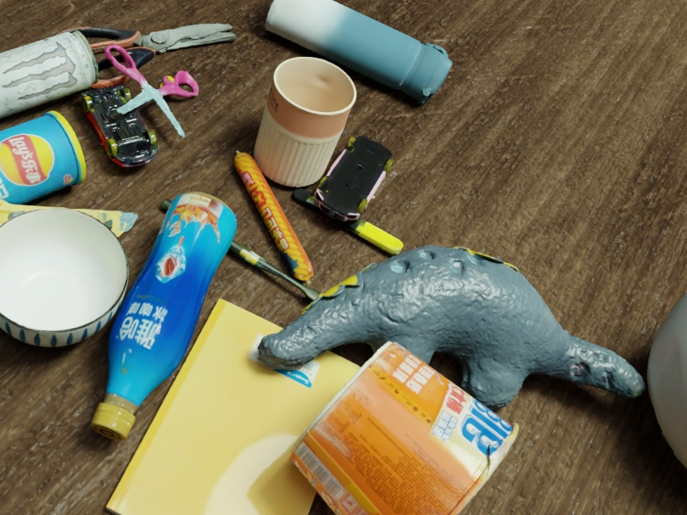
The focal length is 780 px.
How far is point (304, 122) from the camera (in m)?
0.75
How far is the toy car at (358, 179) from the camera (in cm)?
80.5
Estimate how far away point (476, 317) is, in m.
0.66
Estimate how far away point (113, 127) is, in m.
0.76
